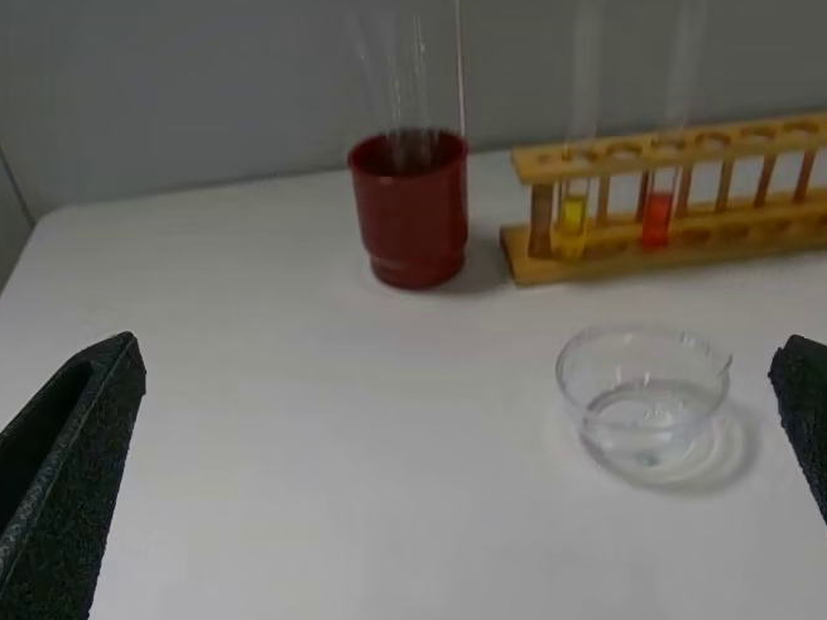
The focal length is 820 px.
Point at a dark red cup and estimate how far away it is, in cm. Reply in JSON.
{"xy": [408, 188], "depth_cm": 52.3}
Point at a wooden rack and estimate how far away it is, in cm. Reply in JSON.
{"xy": [796, 216], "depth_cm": 56.5}
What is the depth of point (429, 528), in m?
0.41
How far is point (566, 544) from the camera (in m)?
0.40
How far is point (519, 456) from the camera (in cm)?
44.6
